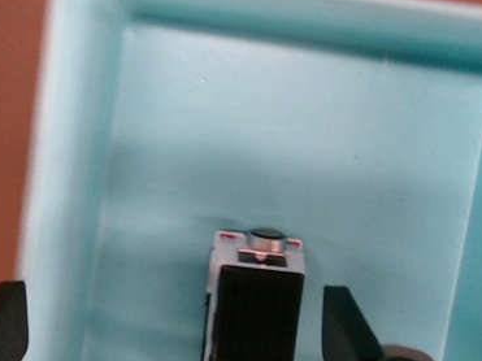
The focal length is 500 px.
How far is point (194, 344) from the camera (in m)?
0.308
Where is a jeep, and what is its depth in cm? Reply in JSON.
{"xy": [256, 329], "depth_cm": 25.5}
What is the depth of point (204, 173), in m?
0.303
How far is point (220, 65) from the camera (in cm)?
30.0
